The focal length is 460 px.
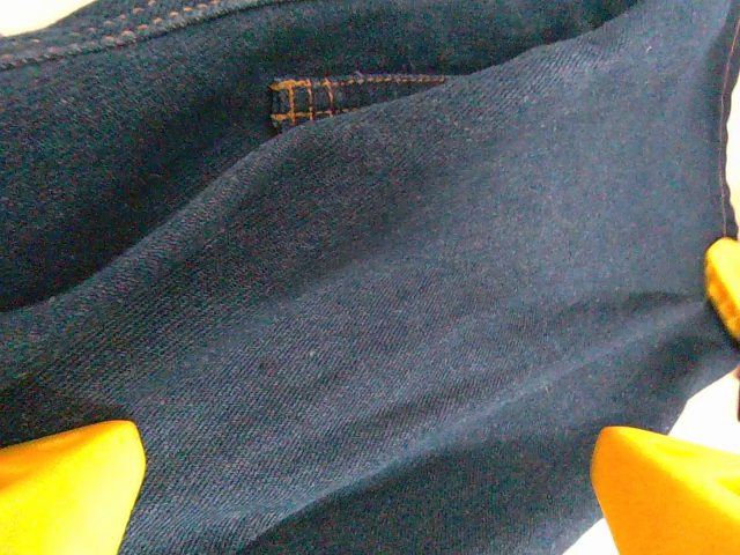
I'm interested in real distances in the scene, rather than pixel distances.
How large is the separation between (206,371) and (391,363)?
49 millimetres

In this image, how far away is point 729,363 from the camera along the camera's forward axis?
27.3cm

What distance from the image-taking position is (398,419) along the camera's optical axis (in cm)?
12.6

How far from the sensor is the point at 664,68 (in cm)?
20.1

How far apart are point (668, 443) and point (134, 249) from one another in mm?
110

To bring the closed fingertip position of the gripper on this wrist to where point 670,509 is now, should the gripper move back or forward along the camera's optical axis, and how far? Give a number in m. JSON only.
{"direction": "back", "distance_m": 0.022}

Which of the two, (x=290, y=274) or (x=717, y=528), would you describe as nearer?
(x=717, y=528)

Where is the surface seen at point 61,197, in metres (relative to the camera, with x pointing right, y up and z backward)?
(-0.064, 0.018, -0.096)

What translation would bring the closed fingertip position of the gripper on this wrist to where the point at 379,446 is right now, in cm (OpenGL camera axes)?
(0.4, -1.0, -2.8)

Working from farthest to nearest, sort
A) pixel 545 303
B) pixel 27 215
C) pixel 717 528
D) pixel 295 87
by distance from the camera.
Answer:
1. pixel 545 303
2. pixel 295 87
3. pixel 27 215
4. pixel 717 528

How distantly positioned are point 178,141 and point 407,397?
0.293 ft

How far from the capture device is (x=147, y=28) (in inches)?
3.87

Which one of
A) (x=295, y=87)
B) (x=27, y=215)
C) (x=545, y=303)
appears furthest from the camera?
(x=545, y=303)

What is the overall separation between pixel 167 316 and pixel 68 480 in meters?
0.034

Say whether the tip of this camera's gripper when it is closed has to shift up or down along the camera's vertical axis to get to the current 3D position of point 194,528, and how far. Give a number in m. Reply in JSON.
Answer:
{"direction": "down", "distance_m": 0.021}

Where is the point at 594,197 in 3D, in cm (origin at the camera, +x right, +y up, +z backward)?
(9.7, 3.5, -18.8)

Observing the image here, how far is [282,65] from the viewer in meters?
0.121

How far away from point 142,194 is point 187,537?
3.07 inches

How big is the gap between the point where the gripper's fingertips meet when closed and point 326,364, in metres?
0.026

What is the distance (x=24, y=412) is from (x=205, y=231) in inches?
1.91

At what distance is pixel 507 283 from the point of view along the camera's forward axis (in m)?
0.153

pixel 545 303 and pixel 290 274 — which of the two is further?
pixel 545 303

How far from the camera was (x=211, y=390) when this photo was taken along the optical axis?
0.100 metres

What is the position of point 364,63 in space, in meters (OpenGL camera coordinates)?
(0.001, 0.066, -0.137)

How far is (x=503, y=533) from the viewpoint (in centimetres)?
15.2

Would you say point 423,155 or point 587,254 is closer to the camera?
point 423,155

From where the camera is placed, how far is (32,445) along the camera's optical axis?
78mm
